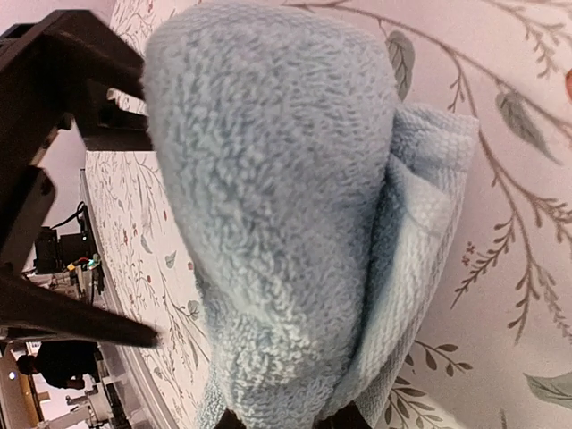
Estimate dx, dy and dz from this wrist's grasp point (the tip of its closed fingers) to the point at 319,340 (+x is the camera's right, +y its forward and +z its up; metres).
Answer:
(0.005, -0.033, 0.025)

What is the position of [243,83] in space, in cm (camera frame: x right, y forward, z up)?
(-0.8, 4.9, 2.2)

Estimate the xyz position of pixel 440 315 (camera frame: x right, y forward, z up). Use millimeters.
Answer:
(45, 79, -30)

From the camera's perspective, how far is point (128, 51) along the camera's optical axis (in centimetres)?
8.9

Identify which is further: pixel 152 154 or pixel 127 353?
pixel 127 353

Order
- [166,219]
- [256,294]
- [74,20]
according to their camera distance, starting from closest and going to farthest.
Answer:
[256,294], [74,20], [166,219]

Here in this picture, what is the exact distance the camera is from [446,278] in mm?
77

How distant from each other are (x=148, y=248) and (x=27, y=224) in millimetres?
161

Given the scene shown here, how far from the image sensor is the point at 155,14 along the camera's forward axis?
227 mm

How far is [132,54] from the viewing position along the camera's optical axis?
0.090 metres

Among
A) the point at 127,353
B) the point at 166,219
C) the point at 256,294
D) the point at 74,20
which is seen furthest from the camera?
the point at 127,353

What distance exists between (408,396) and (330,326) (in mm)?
57

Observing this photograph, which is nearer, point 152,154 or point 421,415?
point 421,415

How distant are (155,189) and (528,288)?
0.789ft

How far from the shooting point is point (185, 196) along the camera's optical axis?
5.3cm

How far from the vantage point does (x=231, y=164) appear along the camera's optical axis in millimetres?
51

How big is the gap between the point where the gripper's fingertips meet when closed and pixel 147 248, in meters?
0.205

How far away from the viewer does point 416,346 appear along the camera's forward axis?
0.085 m

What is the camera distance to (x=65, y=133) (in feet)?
1.791

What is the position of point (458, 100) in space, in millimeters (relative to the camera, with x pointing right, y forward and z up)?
(47, 70, 31)

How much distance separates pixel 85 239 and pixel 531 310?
0.639m

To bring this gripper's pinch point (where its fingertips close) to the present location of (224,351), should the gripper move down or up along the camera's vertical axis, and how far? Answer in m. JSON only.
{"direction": "up", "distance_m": 0.021}

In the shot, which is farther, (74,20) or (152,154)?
(152,154)

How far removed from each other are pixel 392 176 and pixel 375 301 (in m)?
0.030

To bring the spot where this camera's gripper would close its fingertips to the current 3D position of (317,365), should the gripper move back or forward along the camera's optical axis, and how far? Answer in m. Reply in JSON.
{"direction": "back", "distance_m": 0.031}

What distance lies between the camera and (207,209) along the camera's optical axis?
0.053m
